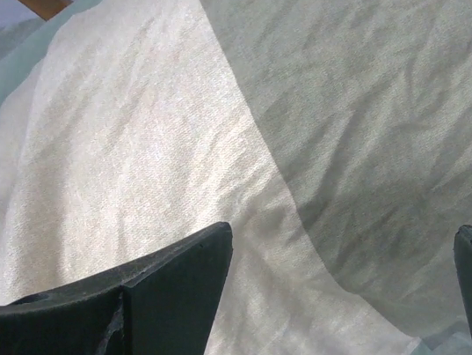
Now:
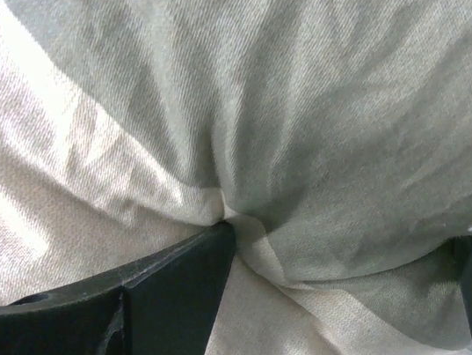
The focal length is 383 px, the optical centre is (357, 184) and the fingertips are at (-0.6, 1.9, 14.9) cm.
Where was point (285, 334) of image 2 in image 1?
[296, 323]
